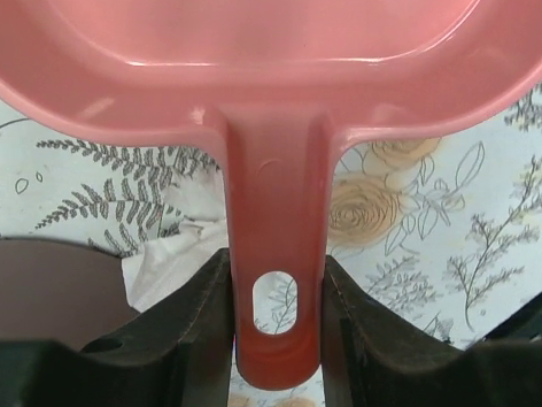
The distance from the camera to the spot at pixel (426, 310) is 227 millimeters.
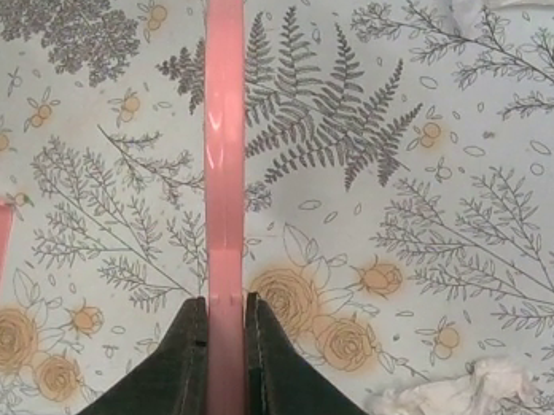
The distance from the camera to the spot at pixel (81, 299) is 366 millimeters.
